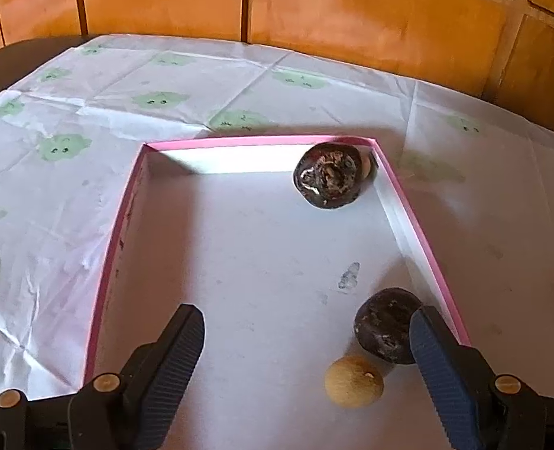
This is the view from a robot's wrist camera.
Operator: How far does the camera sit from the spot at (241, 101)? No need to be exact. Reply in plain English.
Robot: The camera is separated from the spot at (241, 101) by 37 centimetres.
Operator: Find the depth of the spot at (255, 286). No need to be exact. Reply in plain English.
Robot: The camera depth at the spot at (255, 286) is 22 centimetres.
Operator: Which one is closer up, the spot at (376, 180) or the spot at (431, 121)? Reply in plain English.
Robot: For the spot at (376, 180) versus the spot at (431, 121), closer to the camera is the spot at (376, 180).
